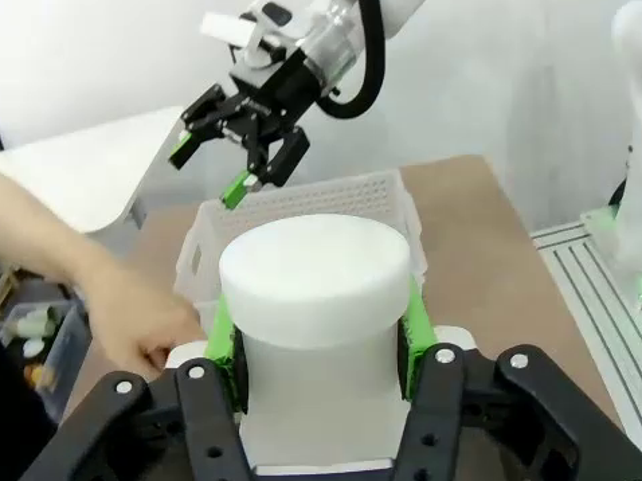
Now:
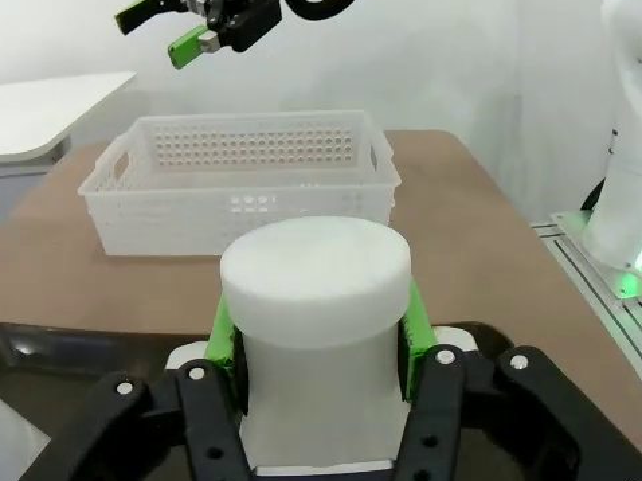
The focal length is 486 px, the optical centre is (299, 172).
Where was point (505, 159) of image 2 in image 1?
[544, 130]
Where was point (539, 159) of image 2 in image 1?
[577, 126]
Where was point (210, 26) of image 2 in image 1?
[250, 170]
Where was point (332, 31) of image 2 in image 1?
hidden
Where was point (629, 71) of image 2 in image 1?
[639, 94]
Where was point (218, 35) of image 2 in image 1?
[259, 179]
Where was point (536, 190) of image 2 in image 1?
[578, 155]
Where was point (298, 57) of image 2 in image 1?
hidden
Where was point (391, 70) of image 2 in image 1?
[423, 64]
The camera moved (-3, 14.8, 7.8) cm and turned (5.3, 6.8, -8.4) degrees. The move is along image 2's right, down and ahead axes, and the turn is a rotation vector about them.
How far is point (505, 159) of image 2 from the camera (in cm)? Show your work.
In image 1: (544, 130)
Lens distortion: too large to triangulate
Depth: about 144.0 cm
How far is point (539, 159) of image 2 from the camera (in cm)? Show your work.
In image 1: (577, 126)
Lens distortion: too large to triangulate
Depth: about 143.3 cm
